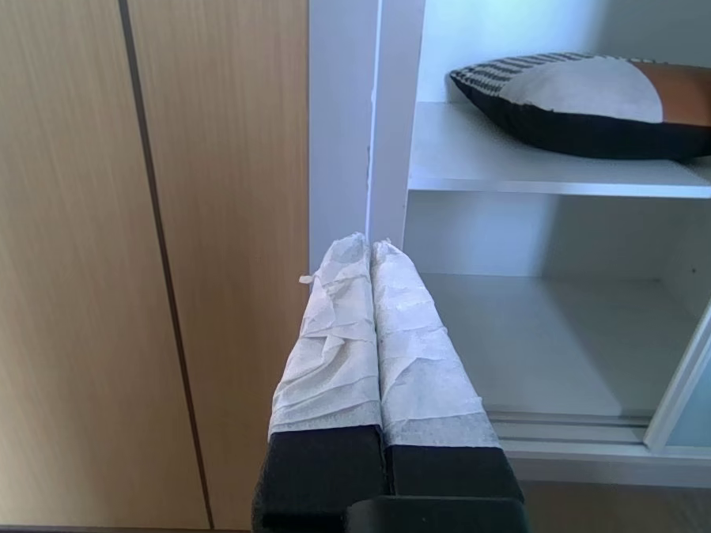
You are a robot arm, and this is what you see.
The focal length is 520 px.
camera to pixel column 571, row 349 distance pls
Pixel column 571, row 349 has a depth from the camera of 44.2 inches.
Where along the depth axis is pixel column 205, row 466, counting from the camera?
In camera coordinates, pixel column 205, row 466 has a depth of 32.1 inches.
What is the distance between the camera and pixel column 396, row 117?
Seen from the camera, pixel column 396, row 117 lies at a depth of 26.8 inches.
